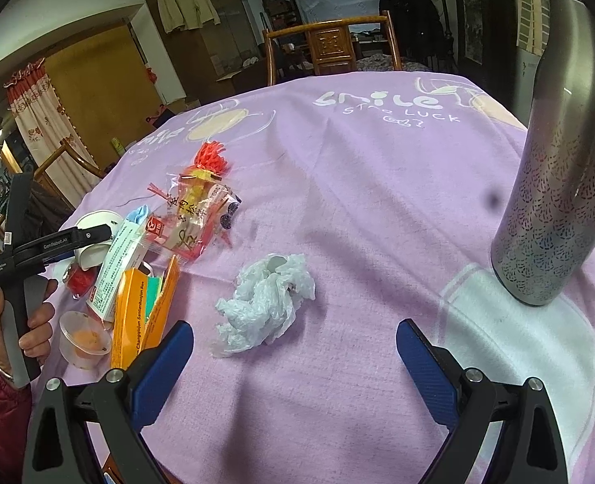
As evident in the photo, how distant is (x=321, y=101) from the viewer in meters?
0.424

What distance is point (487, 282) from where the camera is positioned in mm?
130

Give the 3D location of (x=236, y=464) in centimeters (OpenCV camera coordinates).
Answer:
(-3.5, 12.6, 9.9)

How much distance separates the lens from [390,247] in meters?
0.170

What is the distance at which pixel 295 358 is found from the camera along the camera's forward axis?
0.455 ft

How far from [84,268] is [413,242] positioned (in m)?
0.346

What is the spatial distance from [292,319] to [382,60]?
3.188 m

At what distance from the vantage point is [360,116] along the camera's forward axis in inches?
13.35

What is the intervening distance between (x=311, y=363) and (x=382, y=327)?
0.046 m

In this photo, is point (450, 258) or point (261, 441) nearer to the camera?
point (261, 441)

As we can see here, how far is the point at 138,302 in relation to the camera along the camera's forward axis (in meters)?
0.175

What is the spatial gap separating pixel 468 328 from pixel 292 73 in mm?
3428

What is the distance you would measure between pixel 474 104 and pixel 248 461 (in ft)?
1.769

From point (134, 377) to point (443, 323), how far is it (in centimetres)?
15.1

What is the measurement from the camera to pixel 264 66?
2.398 metres

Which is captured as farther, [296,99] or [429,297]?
[296,99]

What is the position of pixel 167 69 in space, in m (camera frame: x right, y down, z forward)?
(-1.266, -1.703, 1.819)

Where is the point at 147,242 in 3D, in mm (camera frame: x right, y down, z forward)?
(-146, -1, 216)

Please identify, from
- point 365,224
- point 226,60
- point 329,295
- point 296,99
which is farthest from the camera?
point 226,60

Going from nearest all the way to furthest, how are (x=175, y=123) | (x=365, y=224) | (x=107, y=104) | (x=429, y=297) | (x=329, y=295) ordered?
1. (x=429, y=297)
2. (x=329, y=295)
3. (x=365, y=224)
4. (x=175, y=123)
5. (x=107, y=104)

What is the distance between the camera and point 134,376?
0.207ft

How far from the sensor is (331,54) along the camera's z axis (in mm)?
854

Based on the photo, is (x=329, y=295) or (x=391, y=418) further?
(x=329, y=295)
